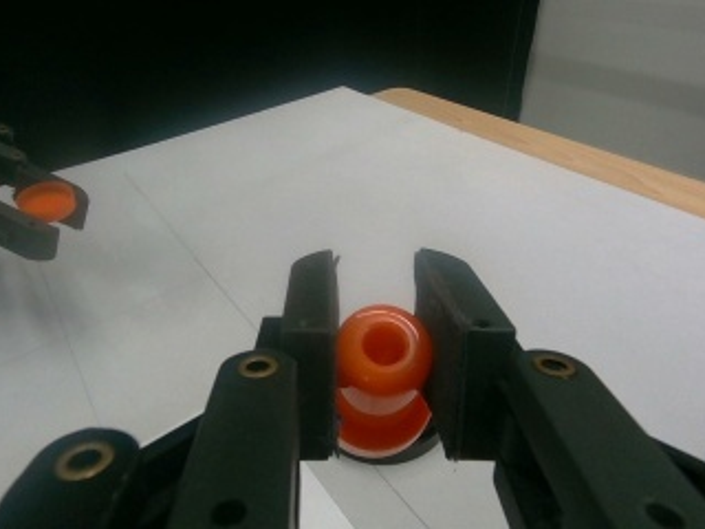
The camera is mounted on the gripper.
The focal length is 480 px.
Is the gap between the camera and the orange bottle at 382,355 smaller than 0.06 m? no
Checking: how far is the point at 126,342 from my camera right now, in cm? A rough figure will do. 27 cm
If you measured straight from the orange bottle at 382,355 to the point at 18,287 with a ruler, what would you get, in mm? 316 mm
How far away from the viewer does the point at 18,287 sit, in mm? 309 mm
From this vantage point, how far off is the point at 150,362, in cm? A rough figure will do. 26 cm
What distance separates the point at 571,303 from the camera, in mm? 279 mm
